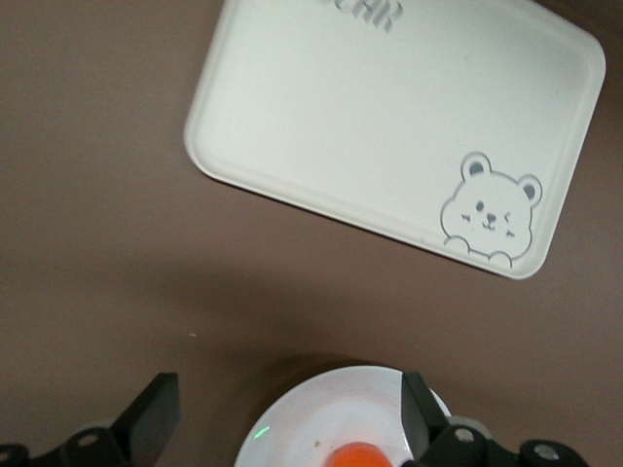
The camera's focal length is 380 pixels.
Operator: What's the camera's distance to the spot at pixel 74,430 in cm? Digits only.
Robot: 31.6
Operator: How much distance separates the camera from the spot at pixel 253,354 in cm? Digits only.
Robot: 34.6
Operator: Find the difference in distance from the camera, the spot at pixel 469,259 versus the spot at pixel 12,185. Give it in cm. Digits only.
Robot: 9.3
